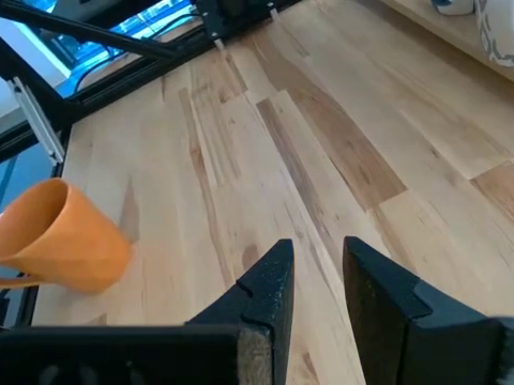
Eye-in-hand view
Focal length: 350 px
If a cloth were dragged sideways across the view toward the right, which would be the final one it met, the orange mug or the white handle?
Answer:
the white handle
Scanning the image from left to right, is the orange mug passed before the white handle?
Answer:
yes
With pixel rows counted downward from the top edge, which has the smaller row number, the white handle or the orange mug?
Answer:
the white handle
